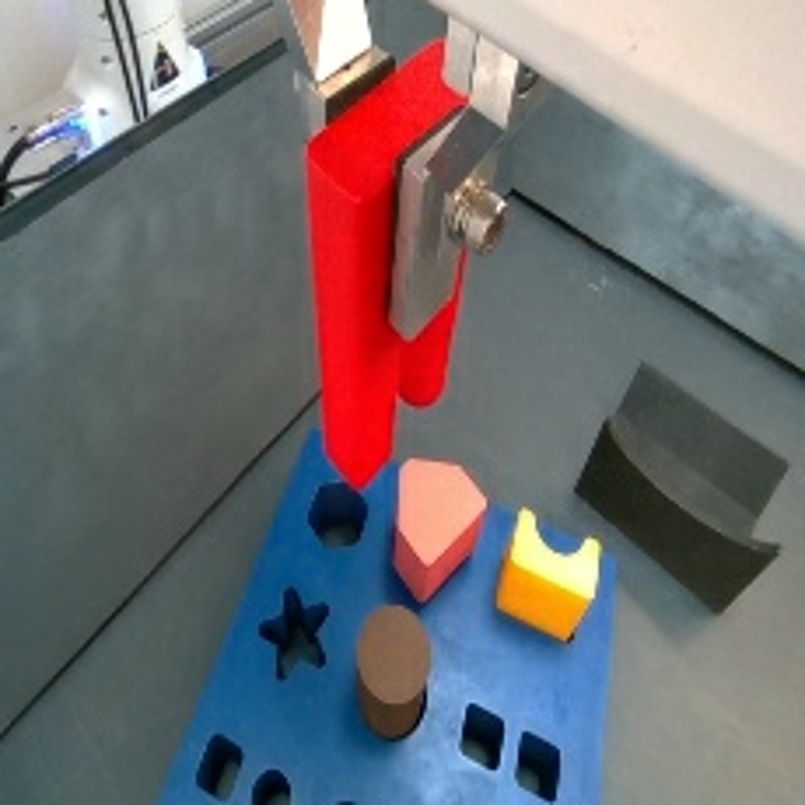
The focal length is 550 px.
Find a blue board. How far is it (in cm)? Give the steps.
Pixel: (512, 722)
Edge pixels: (237, 627), (600, 774)
Span in pixels = sqrt((600 - 237)**2 + (774 - 627)**2) = 392 px
True span ~ 22.4 cm
Distance = focal length * true span / span in pixels = 550 * 22.4 / 392 = 31.4 cm
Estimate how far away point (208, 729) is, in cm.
32.2
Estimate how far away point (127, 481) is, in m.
0.410
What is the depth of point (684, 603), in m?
0.406
